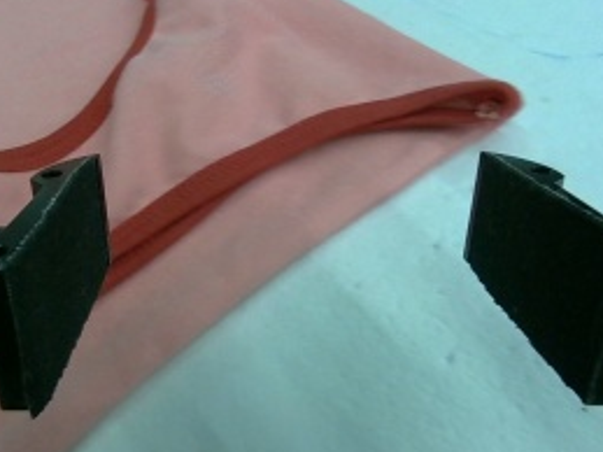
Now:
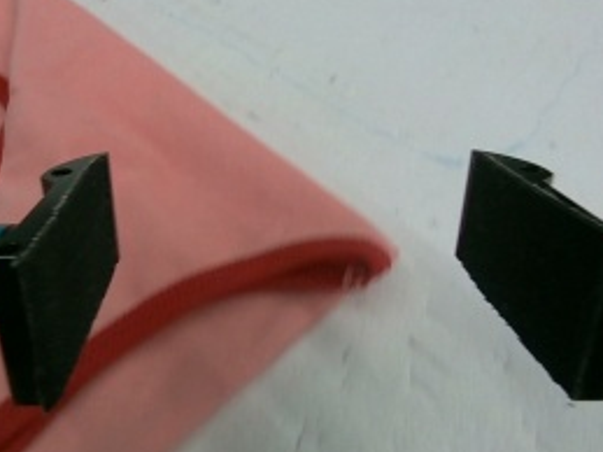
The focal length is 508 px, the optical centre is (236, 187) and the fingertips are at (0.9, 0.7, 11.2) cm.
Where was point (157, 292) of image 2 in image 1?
[299, 123]
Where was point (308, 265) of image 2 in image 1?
[447, 100]
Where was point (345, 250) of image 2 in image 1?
[481, 89]
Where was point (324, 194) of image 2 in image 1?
[451, 61]
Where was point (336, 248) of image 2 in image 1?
[471, 88]
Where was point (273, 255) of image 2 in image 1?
[410, 97]
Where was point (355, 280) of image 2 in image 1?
[490, 115]
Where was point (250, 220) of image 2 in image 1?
[381, 78]
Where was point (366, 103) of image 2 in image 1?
[474, 11]
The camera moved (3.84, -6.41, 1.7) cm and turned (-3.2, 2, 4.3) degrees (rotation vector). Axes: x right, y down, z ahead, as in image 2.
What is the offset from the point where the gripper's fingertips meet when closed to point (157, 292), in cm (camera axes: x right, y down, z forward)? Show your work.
Same point in image 1: (299, 123)
Lens distortion: small
Without the rotation = (299, 123) rotated by (3.2, -2, -4.3) degrees = (275, 90)
Disparity in y = 90 − 292 = -202 px
Pixels from centre = 90 − 187 = -97 px
Depth = (focal length × move down − pixels from centre × move ahead) / disparity = (508 × (-6.41) − (-97) × 1.7) / (-202) = (-3256.28 − (-164.9)) / (-202) = -3091.38 / (-202) = 15.3 cm
Right of the camera = (x − centre x) × depth / focal length = (157 − 236) × 15.3 / 508 = -2.4 cm
Down from the camera = (y − centre y) × depth / focal length = (292 − 187) × 15.3 / 508 = 3.2 cm
Offset = (right, down, depth) − fingertips = (-2.4, 3.2, 15.3) − (0.9, 0.7, 11.2) = (-3.3, 2.5, 4.1) cm
Between the fingers? no
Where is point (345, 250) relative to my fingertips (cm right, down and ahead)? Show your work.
Same point in image 1: (481, 89)
Lens distortion: small
Without the rotation = (481, 89) rotated by (3.2, -2, -4.3) degrees = (454, 44)
Disparity in y = 44 − 250 = -206 px
Pixels from centre = 44 − 187 = -143 px
Depth = (focal length × move down − pixels from centre × move ahead) / disparity = (508 × (-6.41) − (-143) × 1.7) / (-206) = (-3256.28 − (-243.1)) / (-206) = -3013.18 / (-206) = 14.6 cm
Right of the camera = (x − centre x) × depth / focal length = (345 − 236) × 14.6 / 508 = 3.1 cm
Down from the camera = (y − centre y) × depth / focal length = (250 − 187) × 14.6 / 508 = 1.8 cm
Offset = (right, down, depth) − fingertips = (3.1, 1.8, 14.6) − (0.9, 0.7, 11.2) = (2.2, 1.1, 3.4) cm
Between the fingers? no
